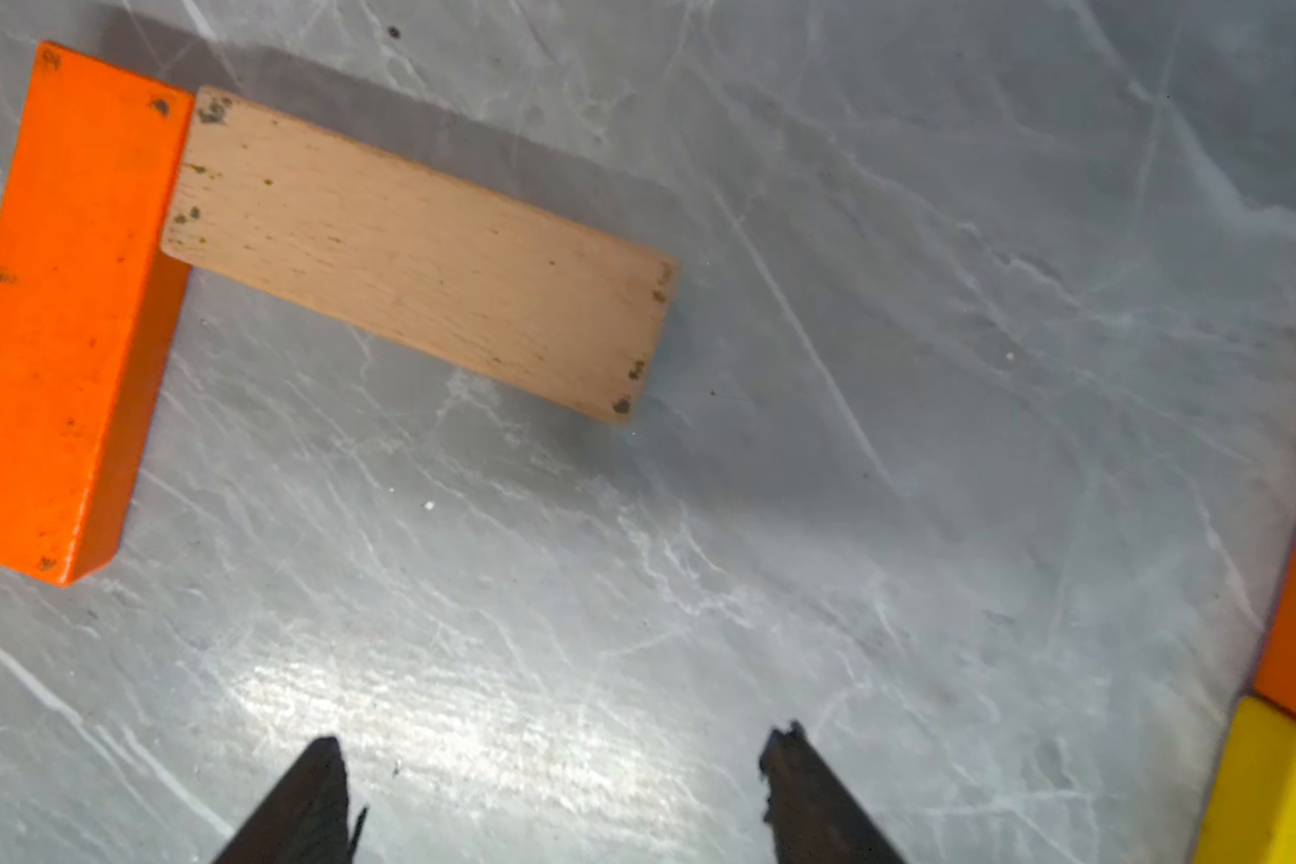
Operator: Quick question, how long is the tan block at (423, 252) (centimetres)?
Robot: 8.9 cm.
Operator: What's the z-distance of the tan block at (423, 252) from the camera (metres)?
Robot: Its depth is about 0.124 m.
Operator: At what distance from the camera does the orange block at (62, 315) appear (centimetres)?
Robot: Approximately 12.8 cm.
